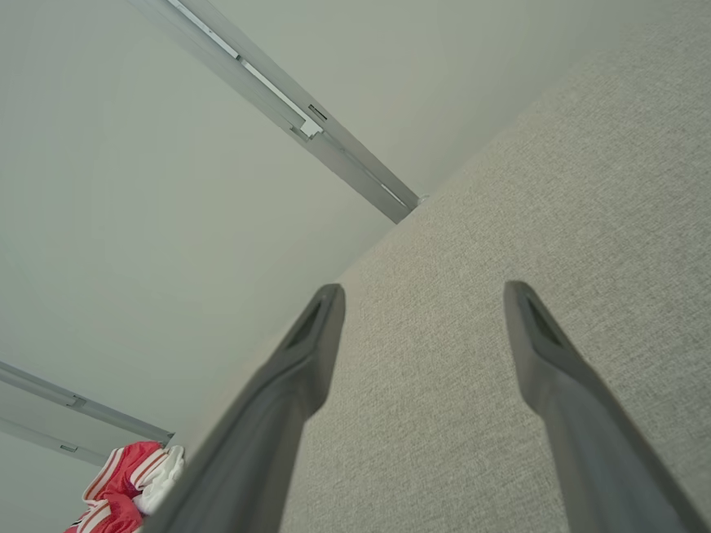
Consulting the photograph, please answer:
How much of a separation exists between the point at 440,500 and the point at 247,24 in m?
0.687

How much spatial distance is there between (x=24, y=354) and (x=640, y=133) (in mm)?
1350

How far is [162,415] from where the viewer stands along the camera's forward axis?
1208 mm

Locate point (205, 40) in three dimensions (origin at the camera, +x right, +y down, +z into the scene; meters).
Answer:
(-0.232, -0.352, 0.647)

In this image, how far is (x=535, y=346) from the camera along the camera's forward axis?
0.079m

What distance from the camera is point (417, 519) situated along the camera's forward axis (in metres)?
0.208

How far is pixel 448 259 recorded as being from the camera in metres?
0.321

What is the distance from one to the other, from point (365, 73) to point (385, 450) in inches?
23.33

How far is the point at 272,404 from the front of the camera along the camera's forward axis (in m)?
0.075

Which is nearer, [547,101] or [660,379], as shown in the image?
[660,379]

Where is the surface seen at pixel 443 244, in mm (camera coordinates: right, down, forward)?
(77, -19, 341)

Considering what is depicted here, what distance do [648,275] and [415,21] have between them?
0.577 m

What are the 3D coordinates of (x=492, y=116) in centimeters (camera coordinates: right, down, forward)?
(24.1, -26.4, 67.8)

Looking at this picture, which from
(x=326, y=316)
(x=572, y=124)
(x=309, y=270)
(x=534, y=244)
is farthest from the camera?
(x=309, y=270)

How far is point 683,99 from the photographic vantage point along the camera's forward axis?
0.733 ft

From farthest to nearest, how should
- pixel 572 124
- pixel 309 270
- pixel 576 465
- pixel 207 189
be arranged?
pixel 309 270 → pixel 207 189 → pixel 572 124 → pixel 576 465

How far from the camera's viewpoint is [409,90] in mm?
665

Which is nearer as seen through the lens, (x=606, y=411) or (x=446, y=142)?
(x=606, y=411)

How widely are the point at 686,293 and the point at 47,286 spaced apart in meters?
1.136

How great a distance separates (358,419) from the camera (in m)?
0.292

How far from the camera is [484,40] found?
2.003 ft

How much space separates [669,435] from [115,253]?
3.188ft

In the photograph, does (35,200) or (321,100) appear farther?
(35,200)
